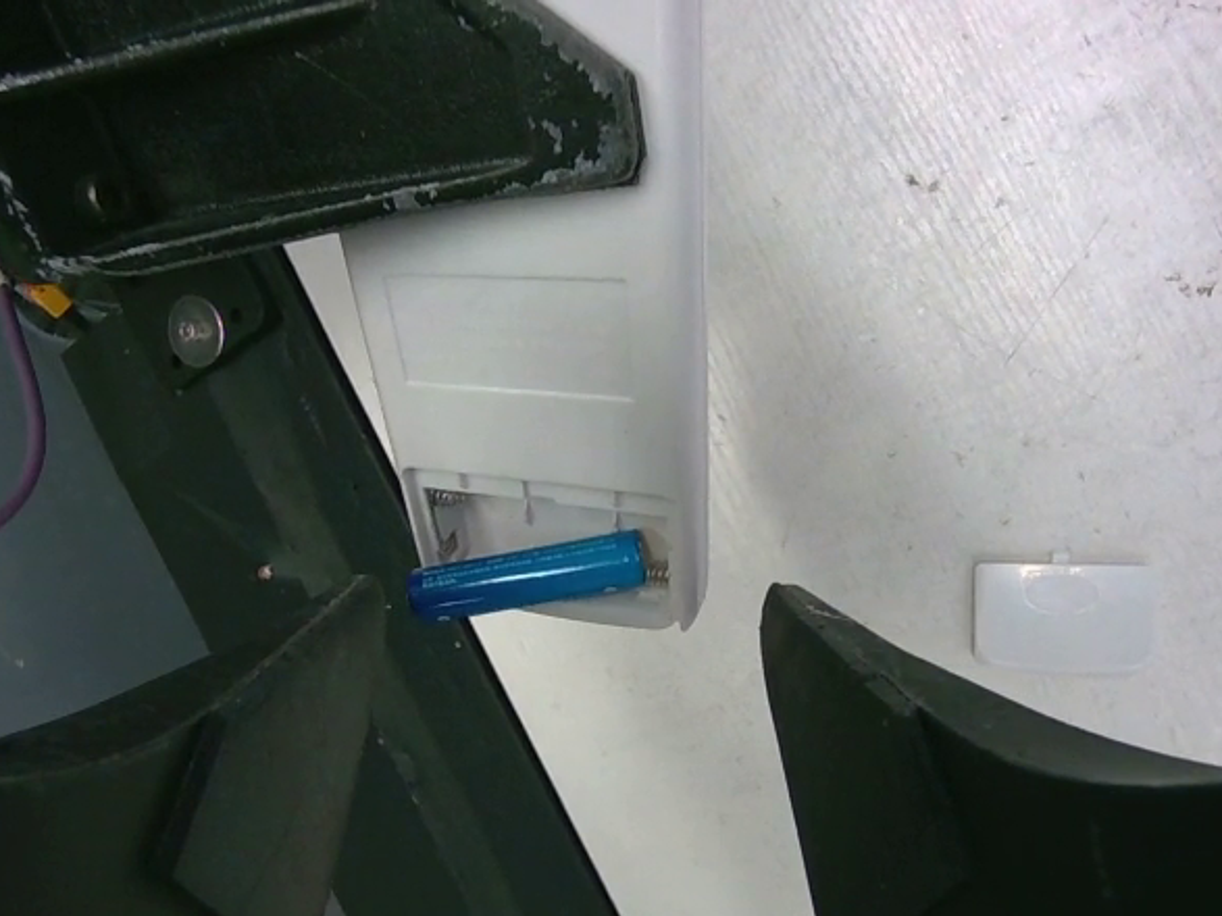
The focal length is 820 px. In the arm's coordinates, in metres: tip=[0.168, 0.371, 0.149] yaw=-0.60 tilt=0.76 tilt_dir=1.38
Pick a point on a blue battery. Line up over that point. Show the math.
Blue battery: pixel (592, 567)
Where the gripper would land: (568, 599)
Gap right in the image: about 0.006 m
Gap up in the image: about 0.008 m
Image right, in the arm's axes = (cos(yaw), sin(yaw)) = (cos(-0.60), sin(-0.60)) = (0.825, -0.565)
Image up, in the arm's axes = (-sin(yaw), cos(yaw)) = (0.565, 0.825)
Move = gap right * image right + gap up * image up = 0.006 * (0.825, -0.565) + 0.008 * (0.565, 0.825) = (0.009, 0.003) m
New position = tip + move = (0.168, 0.371) + (0.009, 0.003) = (0.177, 0.374) m
Distance to move = sqrt(0.009^2 + 0.003^2) = 0.009 m
Lined up already (within 0.02 m)? 0.009 < 0.02, so yes
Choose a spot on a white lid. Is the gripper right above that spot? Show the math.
White lid: pixel (1062, 615)
Where the gripper would land: (568, 599)
Gap right in the image: about 0.107 m
Gap up in the image: about -0.034 m
Image right, in the arm's axes = (cos(yaw), sin(yaw)) = (cos(-0.60), sin(-0.60)) = (0.825, -0.565)
Image up, in the arm's axes = (-sin(yaw), cos(yaw)) = (0.565, 0.825)
Move = gap right * image right + gap up * image up = 0.107 * (0.825, -0.565) + (-0.034) * (0.565, 0.825) = (0.069, -0.089) m
New position = tip + move = (0.168, 0.371) + (0.069, -0.089) = (0.237, 0.282) m
Distance to move = sqrt(0.069^2 + (-0.089)^2) = 0.113 m
Lined up (within 0.02 m)? 0.113 >= 0.02, so no
